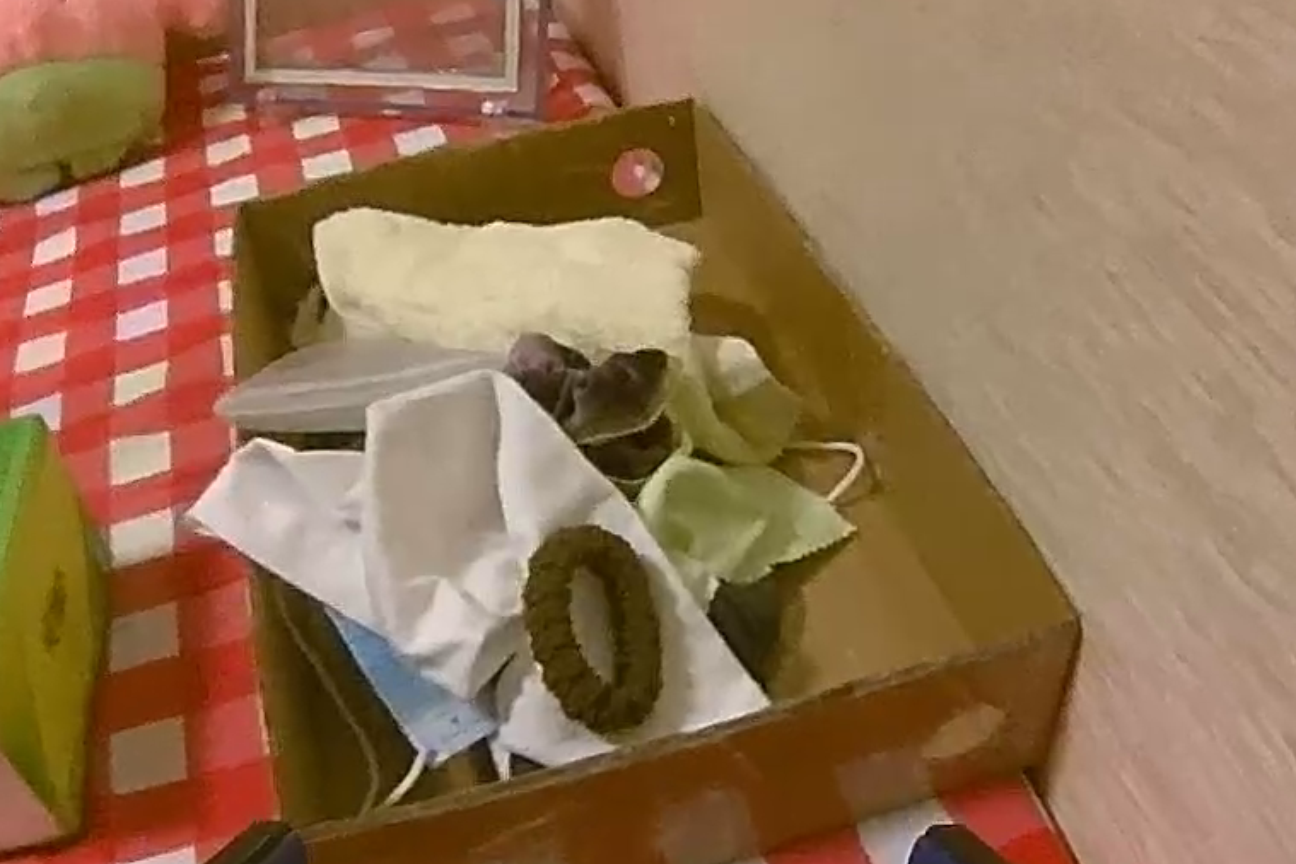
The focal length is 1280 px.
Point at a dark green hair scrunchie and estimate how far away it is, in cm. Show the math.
Position in the image: (595, 634)
Edges: (527, 642), (661, 622)
Span in the image = sqrt((661 - 527)^2 + (642 - 622)^2) = 135 px
Physical span ≈ 3.8 cm
Distance from the camera = focal length * physical span / span in the image = 1280 * 3.8 / 135 = 36.0 cm
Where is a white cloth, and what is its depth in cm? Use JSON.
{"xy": [448, 521], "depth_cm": 36.1}
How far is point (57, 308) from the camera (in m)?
0.61
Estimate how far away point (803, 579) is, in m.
0.42
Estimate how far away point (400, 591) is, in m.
0.35
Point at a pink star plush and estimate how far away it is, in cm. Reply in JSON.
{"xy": [33, 50], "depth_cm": 64.0}
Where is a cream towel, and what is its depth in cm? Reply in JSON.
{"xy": [499, 274], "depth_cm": 45.6}
